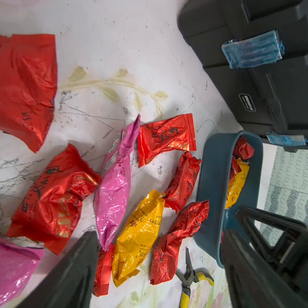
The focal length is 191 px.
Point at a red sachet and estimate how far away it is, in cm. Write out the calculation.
Position in the image: (12, 85)
Edges: (5, 132), (22, 34)
Span in the image = √((22 - 5)² + (132 - 34)²) = 99 px
True span ≈ 7.8 cm
Distance from the camera = focal length · true span / span in the image = 191 · 7.8 / 99 = 15.0 cm
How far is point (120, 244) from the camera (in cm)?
23.6
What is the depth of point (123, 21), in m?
0.245
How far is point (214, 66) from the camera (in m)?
0.346
